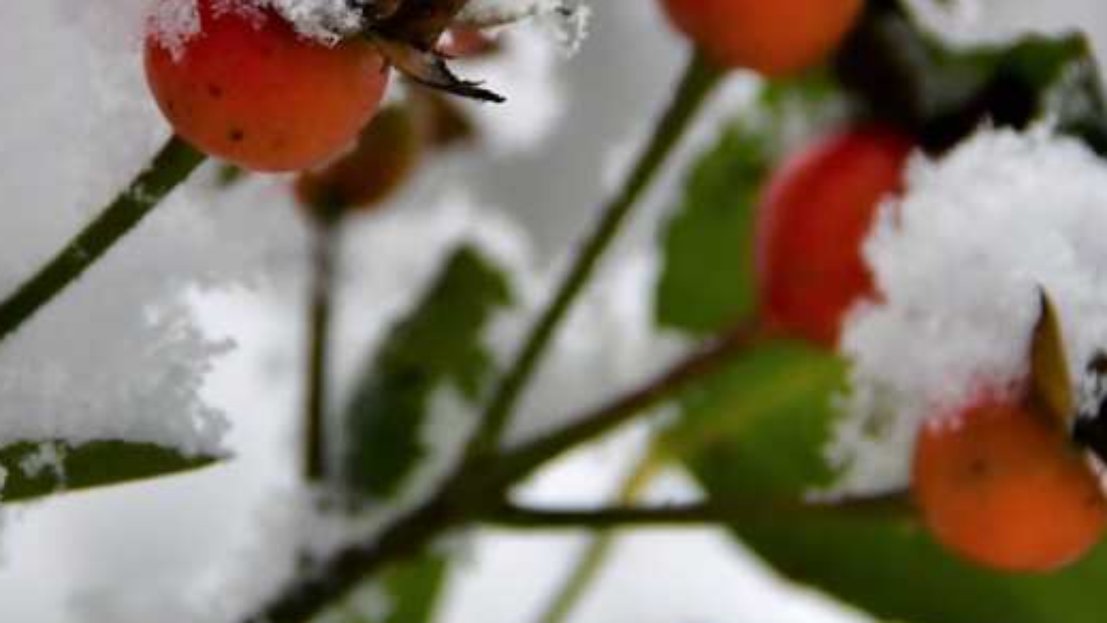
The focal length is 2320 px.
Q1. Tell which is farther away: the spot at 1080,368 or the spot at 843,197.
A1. spot at 843,197

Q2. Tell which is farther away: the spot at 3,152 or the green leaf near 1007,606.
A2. green leaf near 1007,606

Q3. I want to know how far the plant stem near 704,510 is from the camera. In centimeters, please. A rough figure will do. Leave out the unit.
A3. 15

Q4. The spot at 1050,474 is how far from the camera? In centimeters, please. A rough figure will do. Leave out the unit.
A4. 13

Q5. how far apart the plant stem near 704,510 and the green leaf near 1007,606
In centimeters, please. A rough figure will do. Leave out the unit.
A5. 3

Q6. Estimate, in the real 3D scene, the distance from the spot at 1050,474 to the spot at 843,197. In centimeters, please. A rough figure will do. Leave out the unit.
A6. 3

